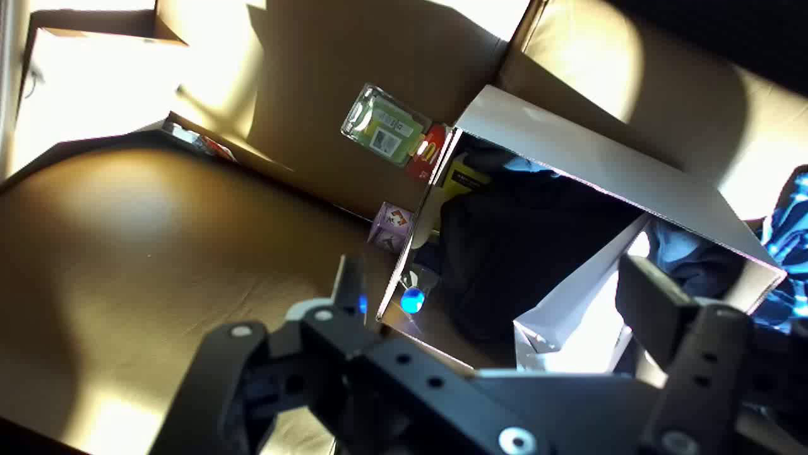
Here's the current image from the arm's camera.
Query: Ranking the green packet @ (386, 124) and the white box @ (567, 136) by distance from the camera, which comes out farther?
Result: the green packet
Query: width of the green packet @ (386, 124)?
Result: 8.8 centimeters
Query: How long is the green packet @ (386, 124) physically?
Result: 12.5 centimeters
